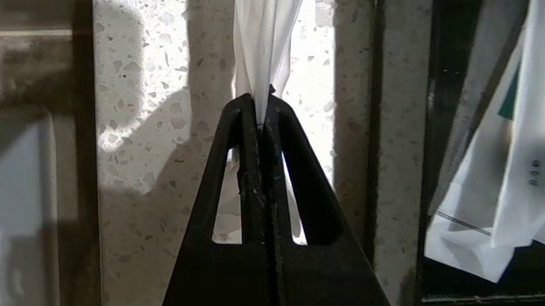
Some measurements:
[request] Where along the depth axis is the spot at pixel [74, 221], counting from the camera? Use metres. Answer in JSON.
[reply] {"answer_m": 0.407}
[request] What's the range from the camera to the spot at pixel [177, 75]? Use metres. Answer in JSON.
[reply] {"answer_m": 0.171}
[request] Estimate the distance from the camera to the spot at pixel [75, 259]. Use metres. Answer in JSON.
[reply] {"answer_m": 0.408}
[request] Between the spot at pixel [494, 266] and the spot at pixel [128, 56], which is nearer the lens? Answer in JSON.
[reply] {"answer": "spot at pixel [128, 56]"}
[request] i need the depth for the spot at pixel [436, 1]
Use metres. Answer in JSON.
[reply] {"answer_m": 0.139}
[request] Is it more than 0.3 m from the camera to the spot at pixel [513, 211]? Answer in JSON.
[reply] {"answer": false}
[request] Find the distance between the spot at pixel [128, 56] and the spot at pixel [75, 259]. Use metres. Answer in JSON.
[reply] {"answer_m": 0.310}
